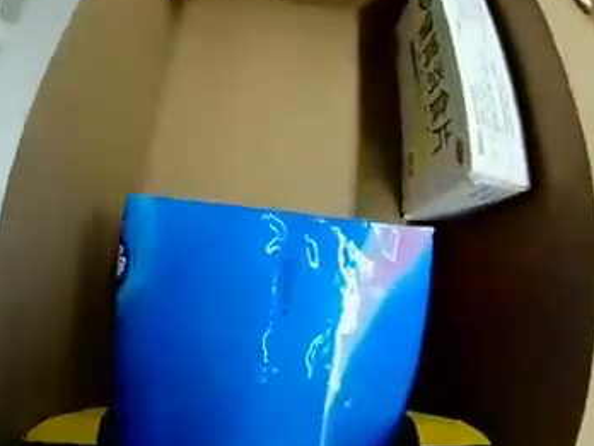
In this image, the depth of the surface at x=58, y=135 is roughly 3.1 inches.
Given the carton located at x=458, y=94 and the surface at x=34, y=383, the farther one from the lens is the carton located at x=458, y=94.
In this image, the surface at x=279, y=117 is behind the surface at x=449, y=429 by roughly 3.2 inches.
The surface at x=391, y=438 and the carton located at x=458, y=94 are 4.6 inches apart.
Of the surface at x=297, y=38 and the surface at x=535, y=176, the one sitting further away is the surface at x=297, y=38.
